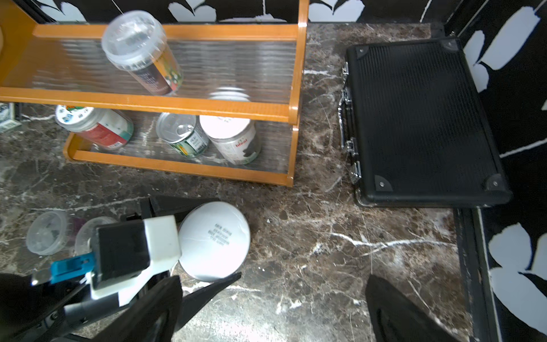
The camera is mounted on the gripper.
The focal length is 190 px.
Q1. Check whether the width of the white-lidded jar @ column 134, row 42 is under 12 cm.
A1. Yes

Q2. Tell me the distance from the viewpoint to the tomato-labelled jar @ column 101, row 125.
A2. 36 cm

